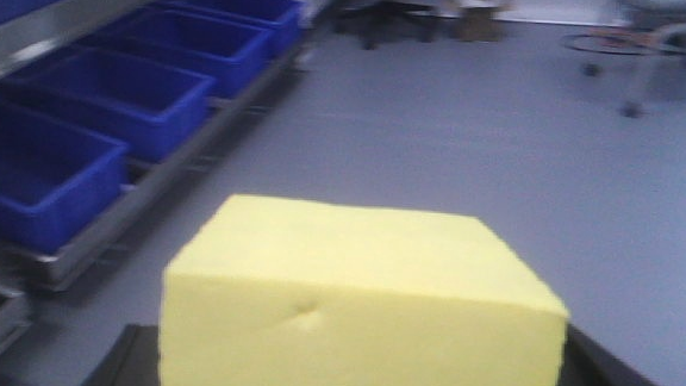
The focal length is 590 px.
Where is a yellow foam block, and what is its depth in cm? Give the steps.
Location: (360, 358)
Edges: (161, 351), (561, 351)
Size in pixels = 561 - 161 = 400 px
Actual size: about 5.6 cm
Depth = focal length * actual size / size in pixels = 590 * 5.6 / 400 = 8.3 cm
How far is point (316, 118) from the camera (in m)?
2.60
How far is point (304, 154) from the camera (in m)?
2.34
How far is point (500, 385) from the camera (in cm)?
8.3
